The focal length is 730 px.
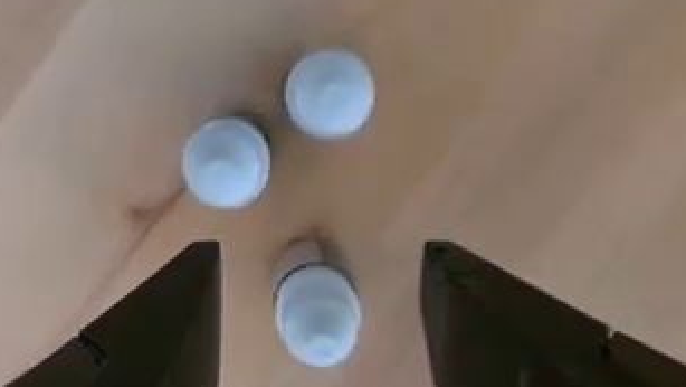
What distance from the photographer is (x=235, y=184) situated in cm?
13.6

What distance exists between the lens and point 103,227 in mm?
176

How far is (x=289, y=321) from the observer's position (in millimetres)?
144

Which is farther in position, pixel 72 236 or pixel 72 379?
pixel 72 236

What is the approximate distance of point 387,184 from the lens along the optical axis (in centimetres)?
18.1

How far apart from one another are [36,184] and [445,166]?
3.96 inches

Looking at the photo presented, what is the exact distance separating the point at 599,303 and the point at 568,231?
0.067 feet

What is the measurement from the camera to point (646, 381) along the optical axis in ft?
0.232

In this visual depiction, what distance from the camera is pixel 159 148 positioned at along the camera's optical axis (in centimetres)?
17.4

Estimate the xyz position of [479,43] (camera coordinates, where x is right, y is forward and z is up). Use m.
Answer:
(0.032, 0.177, 0.036)

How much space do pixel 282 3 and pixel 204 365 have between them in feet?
0.348

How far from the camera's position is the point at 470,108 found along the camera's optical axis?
0.180m

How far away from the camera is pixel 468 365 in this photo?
0.097 meters

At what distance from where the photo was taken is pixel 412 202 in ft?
0.598

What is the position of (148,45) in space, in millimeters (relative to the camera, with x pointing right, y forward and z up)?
(-47, 170, 35)

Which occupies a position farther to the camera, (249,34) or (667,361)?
(249,34)

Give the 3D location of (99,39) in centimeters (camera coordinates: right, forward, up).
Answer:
(-5.8, 16.8, 3.7)

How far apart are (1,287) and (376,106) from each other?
10.4 centimetres

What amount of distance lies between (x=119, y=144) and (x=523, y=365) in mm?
121

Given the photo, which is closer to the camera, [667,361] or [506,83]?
[667,361]
